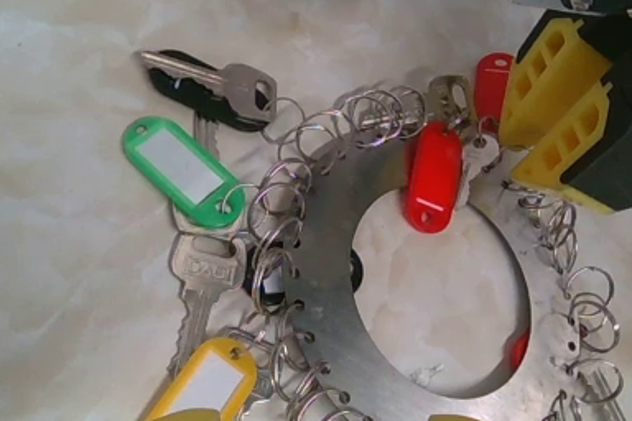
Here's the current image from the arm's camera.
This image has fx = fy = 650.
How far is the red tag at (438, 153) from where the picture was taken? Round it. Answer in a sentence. It's about 27 centimeters away.
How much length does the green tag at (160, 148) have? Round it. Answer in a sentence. It measures roughly 5 centimeters.
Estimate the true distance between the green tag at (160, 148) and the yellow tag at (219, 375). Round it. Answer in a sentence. My estimate is 8 centimeters.
